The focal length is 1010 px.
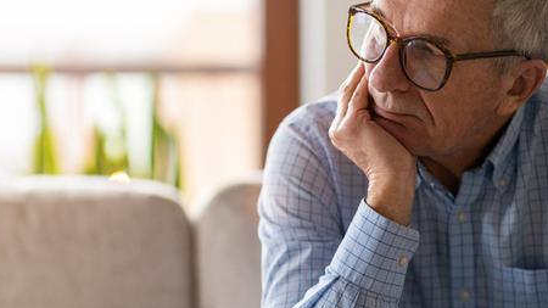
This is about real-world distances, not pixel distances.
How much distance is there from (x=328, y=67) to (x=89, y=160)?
67 centimetres

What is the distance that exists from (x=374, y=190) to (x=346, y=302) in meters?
0.15

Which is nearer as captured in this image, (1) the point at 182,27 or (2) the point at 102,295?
(2) the point at 102,295

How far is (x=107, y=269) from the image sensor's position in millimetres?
1684

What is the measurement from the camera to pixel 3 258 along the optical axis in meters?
1.68

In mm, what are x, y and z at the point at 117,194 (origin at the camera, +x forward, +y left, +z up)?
(1723, 266, -68)

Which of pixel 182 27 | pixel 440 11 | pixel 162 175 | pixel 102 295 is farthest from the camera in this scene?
pixel 182 27

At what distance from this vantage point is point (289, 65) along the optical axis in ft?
10.1

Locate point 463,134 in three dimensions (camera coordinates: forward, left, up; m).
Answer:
(1.39, -0.26, 0.03)

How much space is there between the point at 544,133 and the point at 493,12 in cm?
24

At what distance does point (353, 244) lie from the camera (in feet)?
4.23

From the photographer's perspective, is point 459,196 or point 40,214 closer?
point 459,196

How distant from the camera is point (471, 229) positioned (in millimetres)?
1447

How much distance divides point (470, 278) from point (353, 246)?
0.25 metres

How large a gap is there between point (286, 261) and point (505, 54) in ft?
1.34

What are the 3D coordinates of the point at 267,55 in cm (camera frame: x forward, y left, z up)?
(306, 2, 30)

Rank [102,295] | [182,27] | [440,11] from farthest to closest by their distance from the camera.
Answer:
[182,27]
[102,295]
[440,11]

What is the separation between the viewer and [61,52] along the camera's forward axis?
3258 mm

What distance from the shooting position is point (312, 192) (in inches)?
55.7

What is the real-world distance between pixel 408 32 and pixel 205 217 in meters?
0.58

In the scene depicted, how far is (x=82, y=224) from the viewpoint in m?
1.70

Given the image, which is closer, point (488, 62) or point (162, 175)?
point (488, 62)

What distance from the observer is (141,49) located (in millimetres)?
3258
